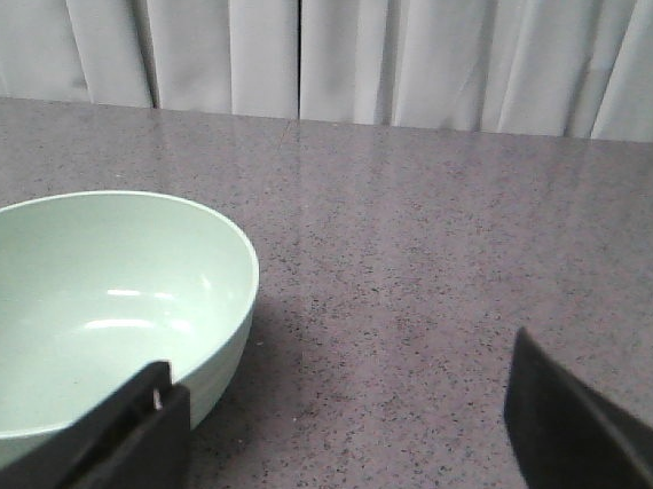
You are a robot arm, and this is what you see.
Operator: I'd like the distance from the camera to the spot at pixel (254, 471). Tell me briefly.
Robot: Around 32.3 cm.
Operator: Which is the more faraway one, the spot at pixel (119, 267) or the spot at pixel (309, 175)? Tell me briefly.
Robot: The spot at pixel (309, 175).
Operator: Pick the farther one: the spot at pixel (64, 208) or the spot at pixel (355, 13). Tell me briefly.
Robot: The spot at pixel (355, 13) is the farther one.
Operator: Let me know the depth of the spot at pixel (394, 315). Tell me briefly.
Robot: I'd estimate 43.7 cm.
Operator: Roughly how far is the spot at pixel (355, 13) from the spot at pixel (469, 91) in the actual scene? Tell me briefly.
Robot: Close to 17.4 cm.
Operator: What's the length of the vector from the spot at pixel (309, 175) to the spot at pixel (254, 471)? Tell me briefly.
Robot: Looks like 36.8 cm.
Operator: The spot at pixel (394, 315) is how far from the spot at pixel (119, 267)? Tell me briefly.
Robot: About 20.5 cm apart.
